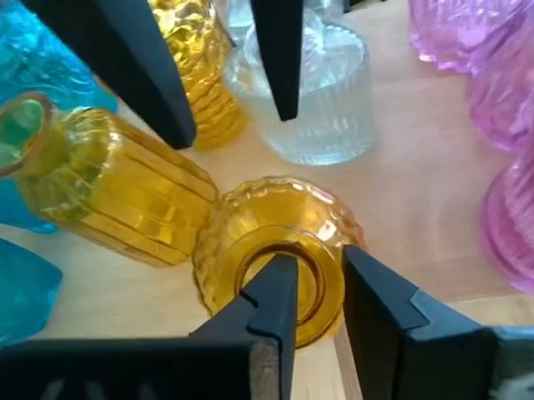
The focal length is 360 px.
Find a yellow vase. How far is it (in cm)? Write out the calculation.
Position in the image: (106, 181)
Edge pixels: (68, 229), (121, 118)
Apparent size = √((121 − 68)² + (229 − 118)²) = 123 px
True size ≈ 5.6 cm
Distance = focal length × true size ÷ apparent size = 360 × 5.6 ÷ 123 = 16.4 cm
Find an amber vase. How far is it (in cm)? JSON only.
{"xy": [195, 33], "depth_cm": 17.8}
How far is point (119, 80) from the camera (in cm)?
7.2
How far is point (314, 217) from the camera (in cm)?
10.6
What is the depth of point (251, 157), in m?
0.233
